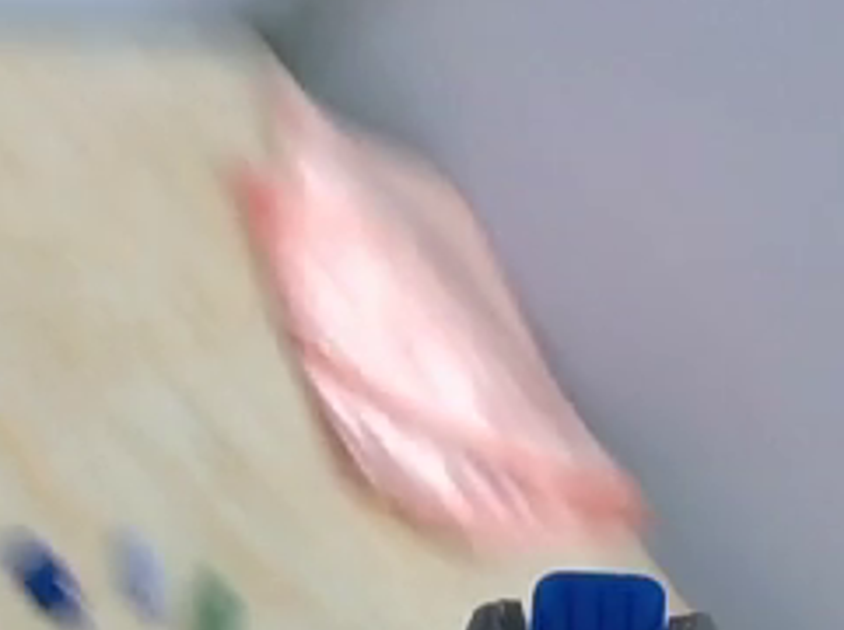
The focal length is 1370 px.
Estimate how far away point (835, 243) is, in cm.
85.3
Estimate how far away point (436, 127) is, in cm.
94.0
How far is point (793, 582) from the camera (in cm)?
91.8
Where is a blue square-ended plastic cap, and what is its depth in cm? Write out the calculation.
Position in the image: (597, 624)
Endpoints: (530, 624), (667, 624)
Size in the image = 667 - 530 = 137 px
Actual size: about 1.3 cm
Distance from the camera = focal length * actual size / size in the image = 1370 * 1.3 / 137 = 13.0 cm
